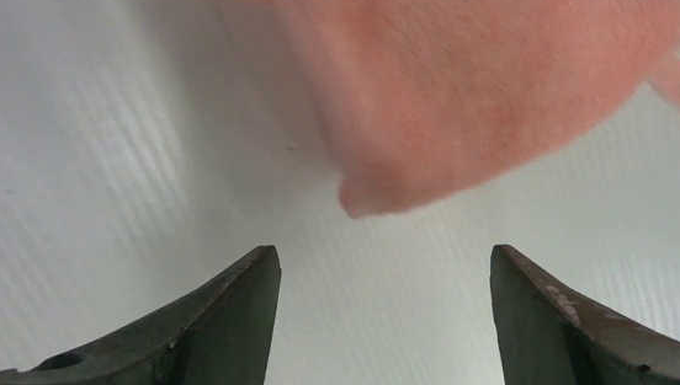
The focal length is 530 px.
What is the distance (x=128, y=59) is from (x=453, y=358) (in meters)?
0.171

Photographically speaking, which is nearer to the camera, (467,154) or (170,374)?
(170,374)

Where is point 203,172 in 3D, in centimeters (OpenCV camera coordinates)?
(-4.6, -0.7, 18.6)

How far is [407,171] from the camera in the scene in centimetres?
14.0

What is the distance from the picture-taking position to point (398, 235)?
0.207 metres

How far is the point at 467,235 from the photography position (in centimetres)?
21.3

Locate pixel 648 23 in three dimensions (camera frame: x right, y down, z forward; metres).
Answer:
(0.090, -0.049, 0.146)

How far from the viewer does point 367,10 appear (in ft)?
0.420

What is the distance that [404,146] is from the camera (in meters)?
0.137

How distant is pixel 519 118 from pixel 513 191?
2.96 inches

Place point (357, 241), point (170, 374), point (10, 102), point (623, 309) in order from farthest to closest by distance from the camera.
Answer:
point (623, 309)
point (357, 241)
point (10, 102)
point (170, 374)

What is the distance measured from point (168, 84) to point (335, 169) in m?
0.062

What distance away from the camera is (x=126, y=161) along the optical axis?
0.181 metres

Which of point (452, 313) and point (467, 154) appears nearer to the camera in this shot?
point (467, 154)

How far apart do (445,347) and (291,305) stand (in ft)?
0.231

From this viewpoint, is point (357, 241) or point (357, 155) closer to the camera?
point (357, 155)

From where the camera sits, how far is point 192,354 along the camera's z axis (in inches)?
3.33

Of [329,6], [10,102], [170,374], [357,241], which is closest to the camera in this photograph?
[170,374]

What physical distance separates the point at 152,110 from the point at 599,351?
0.151 m

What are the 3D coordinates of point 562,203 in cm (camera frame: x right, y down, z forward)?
(9.5, 0.5, 21.8)

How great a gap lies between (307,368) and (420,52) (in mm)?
138

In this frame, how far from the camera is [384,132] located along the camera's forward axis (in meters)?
0.135

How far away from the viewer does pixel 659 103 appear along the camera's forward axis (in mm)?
215
